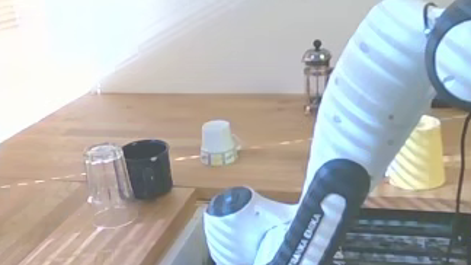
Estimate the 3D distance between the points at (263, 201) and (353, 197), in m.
0.19
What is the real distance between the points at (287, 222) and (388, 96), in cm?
25.3
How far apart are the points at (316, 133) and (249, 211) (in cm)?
16.9
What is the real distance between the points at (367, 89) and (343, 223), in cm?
15.3
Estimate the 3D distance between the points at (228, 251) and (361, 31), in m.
0.35
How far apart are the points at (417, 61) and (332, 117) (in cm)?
11.0
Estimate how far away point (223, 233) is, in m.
0.78
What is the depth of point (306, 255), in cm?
67.4
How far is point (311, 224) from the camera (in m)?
0.66
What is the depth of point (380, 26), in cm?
58.0
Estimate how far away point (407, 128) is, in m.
0.63
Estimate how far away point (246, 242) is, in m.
0.79
